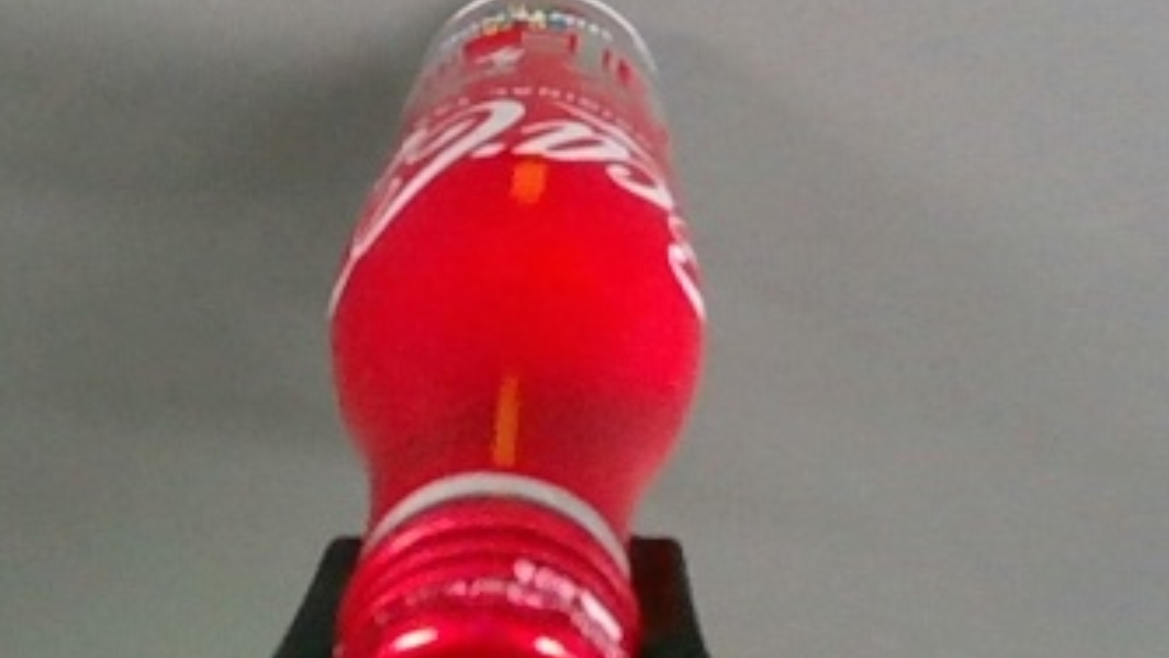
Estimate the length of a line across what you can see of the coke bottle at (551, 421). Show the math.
Real size: about 4.0 cm
Endpoints: (347, 420), (679, 423)
Apparent size = sqrt((679 - 347)^2 + (423 - 420)^2) = 332 px
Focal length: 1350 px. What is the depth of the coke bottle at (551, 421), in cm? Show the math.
Depth = focal length * real size / apparent size = 1350 * 4.0 / 332 = 16.3 cm
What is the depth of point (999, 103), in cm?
33.2
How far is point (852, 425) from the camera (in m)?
0.359
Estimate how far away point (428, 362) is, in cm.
15.4
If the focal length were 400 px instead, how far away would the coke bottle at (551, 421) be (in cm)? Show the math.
Depth = focal length * real size / apparent size = 400 * 4.0 / 332 = 4.8 cm
